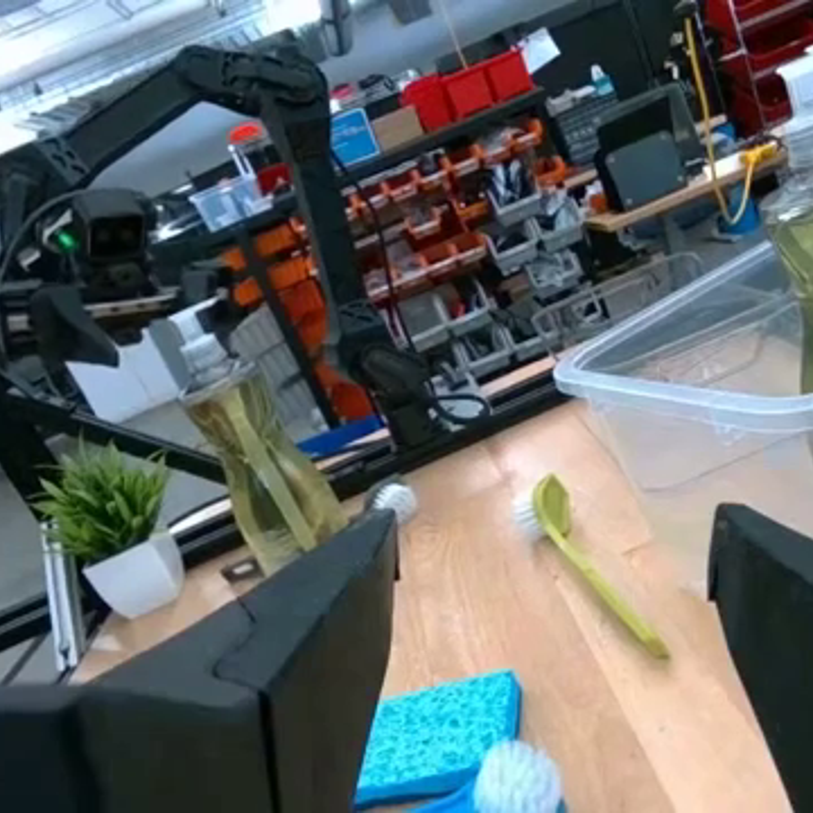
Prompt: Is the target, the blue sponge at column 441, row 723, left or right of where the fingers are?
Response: left

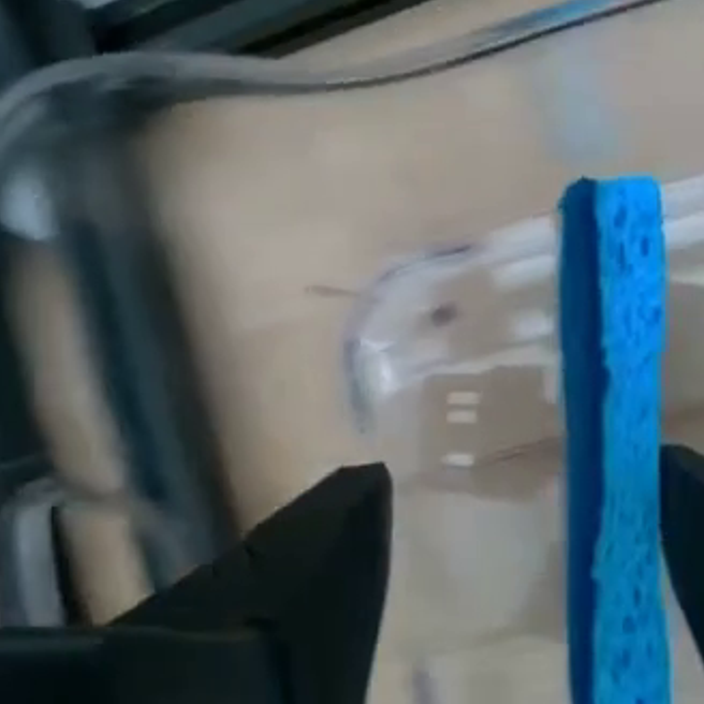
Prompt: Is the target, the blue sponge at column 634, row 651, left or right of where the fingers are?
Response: right

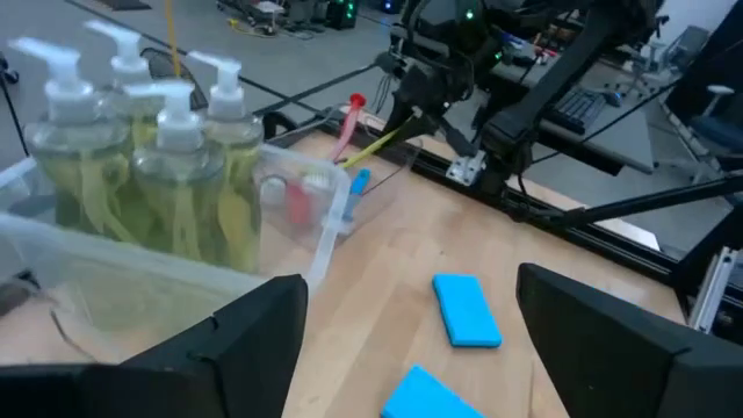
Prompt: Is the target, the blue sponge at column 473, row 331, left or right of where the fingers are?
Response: right

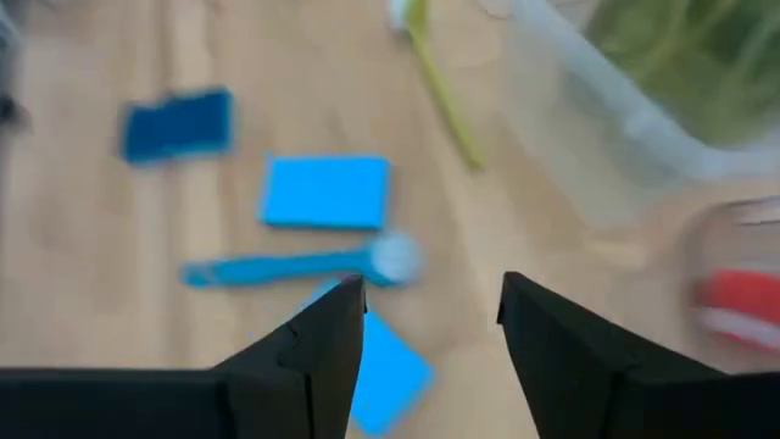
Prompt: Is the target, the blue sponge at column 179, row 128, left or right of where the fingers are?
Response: left

